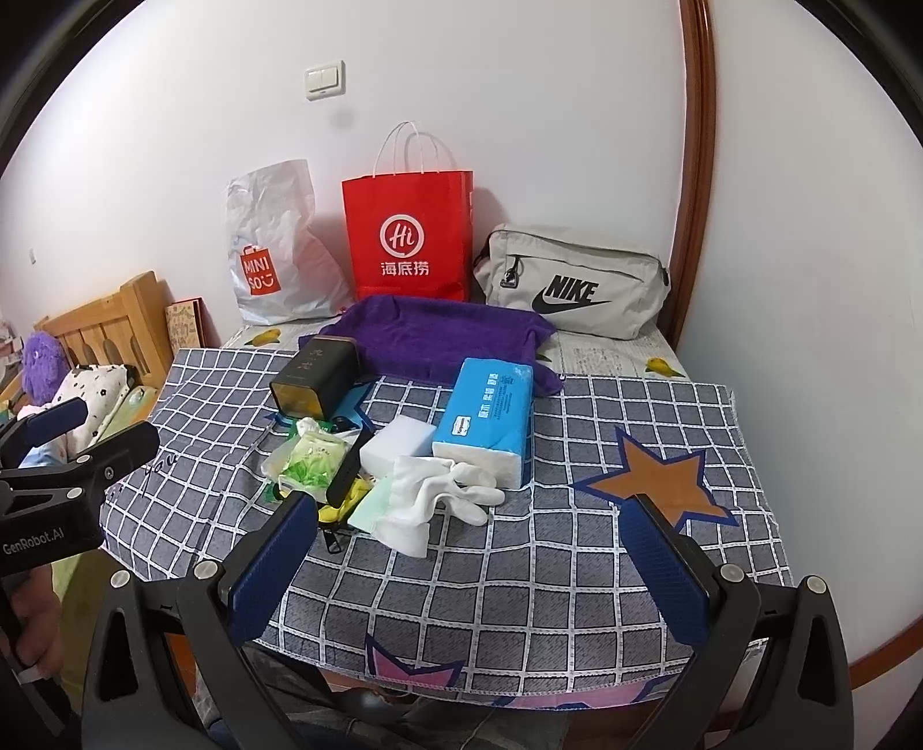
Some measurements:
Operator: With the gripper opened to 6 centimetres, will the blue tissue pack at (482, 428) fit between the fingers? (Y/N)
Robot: N
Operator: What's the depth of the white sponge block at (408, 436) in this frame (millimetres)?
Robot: 373 millimetres
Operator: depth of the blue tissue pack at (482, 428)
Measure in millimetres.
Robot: 349 millimetres
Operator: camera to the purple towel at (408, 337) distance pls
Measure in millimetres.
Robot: 603 millimetres
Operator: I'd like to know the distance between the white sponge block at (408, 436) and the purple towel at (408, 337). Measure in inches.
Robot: 10.8 inches
